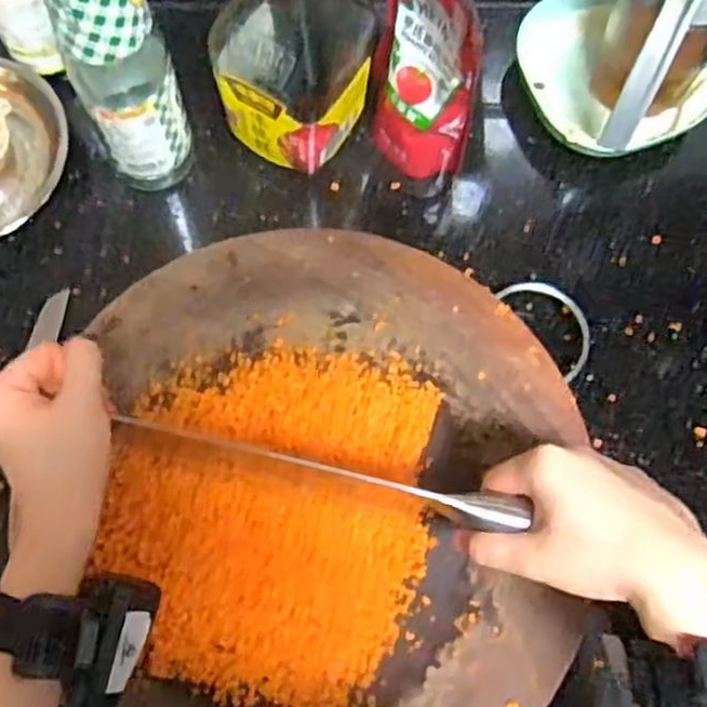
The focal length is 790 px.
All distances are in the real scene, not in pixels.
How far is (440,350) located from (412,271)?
0.055 metres

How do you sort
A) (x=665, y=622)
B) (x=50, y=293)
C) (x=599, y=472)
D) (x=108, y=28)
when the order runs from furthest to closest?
(x=50, y=293) → (x=108, y=28) → (x=599, y=472) → (x=665, y=622)

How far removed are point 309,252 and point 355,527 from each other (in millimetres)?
176

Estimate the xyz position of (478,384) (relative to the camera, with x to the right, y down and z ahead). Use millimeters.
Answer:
(75, 19, 490)

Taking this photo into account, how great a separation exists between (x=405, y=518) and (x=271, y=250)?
0.188m

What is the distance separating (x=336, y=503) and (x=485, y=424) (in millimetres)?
104

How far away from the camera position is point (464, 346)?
0.496 m

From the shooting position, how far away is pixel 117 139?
504 millimetres

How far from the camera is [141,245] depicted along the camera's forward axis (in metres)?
0.570

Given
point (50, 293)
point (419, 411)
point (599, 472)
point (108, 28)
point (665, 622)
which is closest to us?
point (665, 622)

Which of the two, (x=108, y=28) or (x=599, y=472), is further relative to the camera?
(x=108, y=28)

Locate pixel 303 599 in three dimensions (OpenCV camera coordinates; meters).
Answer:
(-0.029, 0.138, 0.441)

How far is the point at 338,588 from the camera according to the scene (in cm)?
44.3

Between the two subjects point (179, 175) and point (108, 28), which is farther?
point (179, 175)

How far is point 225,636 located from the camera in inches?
17.11

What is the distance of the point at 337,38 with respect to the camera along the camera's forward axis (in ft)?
1.575

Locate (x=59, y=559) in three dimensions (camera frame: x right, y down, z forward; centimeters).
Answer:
(-13.7, 9.6, 35.9)

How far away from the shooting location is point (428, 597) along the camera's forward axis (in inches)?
17.73

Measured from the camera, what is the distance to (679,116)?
1.911ft

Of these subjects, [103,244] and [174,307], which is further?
[103,244]

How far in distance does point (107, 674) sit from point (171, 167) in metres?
0.331

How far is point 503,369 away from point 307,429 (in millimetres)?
127

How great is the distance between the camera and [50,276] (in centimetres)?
53.9
